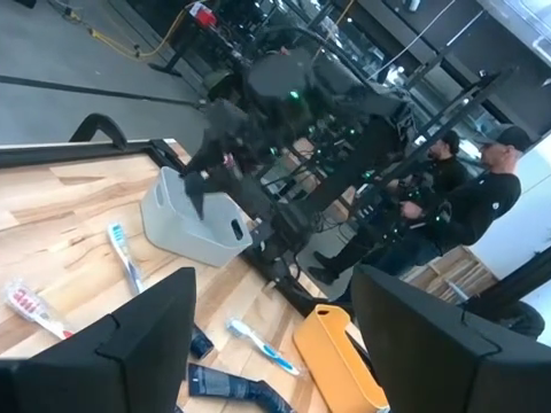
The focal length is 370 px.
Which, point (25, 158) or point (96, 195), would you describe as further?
point (96, 195)

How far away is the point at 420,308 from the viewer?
7.9 cm

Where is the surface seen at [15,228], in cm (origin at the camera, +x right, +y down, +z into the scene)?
(-32.7, 2.8, 43.9)

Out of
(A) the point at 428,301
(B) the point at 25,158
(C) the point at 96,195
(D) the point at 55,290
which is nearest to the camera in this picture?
(A) the point at 428,301

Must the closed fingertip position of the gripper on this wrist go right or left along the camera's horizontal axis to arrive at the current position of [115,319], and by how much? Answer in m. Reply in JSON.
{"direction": "left", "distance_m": 0.032}

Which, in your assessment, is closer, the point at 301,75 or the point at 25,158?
the point at 301,75

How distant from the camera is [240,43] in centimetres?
455.9

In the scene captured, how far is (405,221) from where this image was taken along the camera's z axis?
7.390 ft

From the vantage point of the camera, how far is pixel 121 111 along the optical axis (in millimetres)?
3017

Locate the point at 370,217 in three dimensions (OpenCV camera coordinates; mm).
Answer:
(566, 66, 2300)

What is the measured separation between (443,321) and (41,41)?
3.661 metres

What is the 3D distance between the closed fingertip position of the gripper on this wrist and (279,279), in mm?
748

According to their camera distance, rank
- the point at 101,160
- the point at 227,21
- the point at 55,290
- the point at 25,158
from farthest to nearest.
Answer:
the point at 227,21
the point at 101,160
the point at 25,158
the point at 55,290

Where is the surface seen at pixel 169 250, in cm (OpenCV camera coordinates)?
(-18.9, 7.8, 64.5)

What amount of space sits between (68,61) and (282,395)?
3.298 metres

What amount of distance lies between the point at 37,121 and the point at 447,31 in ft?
15.068

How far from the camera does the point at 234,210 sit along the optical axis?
77.8 centimetres

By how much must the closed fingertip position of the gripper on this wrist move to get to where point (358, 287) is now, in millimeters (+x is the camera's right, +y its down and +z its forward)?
(22, 2, -5)

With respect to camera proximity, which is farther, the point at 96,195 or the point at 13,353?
the point at 96,195

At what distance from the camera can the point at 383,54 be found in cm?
476.8

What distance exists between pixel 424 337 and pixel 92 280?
491 millimetres

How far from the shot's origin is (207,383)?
0.480m

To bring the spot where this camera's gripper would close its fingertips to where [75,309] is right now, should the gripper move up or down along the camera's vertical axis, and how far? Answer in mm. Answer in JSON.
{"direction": "down", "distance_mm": 104}

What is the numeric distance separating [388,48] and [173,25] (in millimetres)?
2768

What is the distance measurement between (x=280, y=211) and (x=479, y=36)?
4961 millimetres

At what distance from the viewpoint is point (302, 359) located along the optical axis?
0.711 m

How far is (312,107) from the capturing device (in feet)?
1.640
